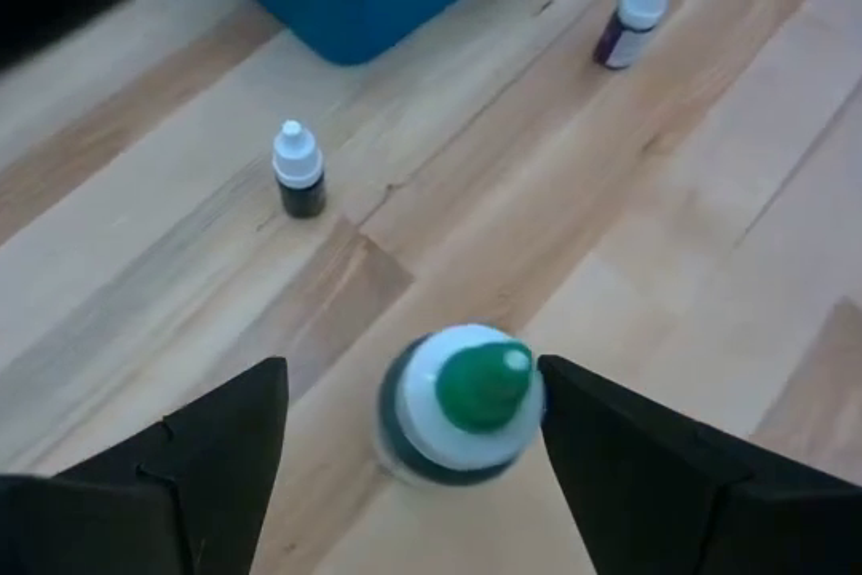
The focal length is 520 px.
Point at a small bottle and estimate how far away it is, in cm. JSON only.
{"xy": [296, 152], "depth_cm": 17.9}
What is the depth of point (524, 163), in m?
0.23
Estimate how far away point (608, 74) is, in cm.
24.7
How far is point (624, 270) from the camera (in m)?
0.21
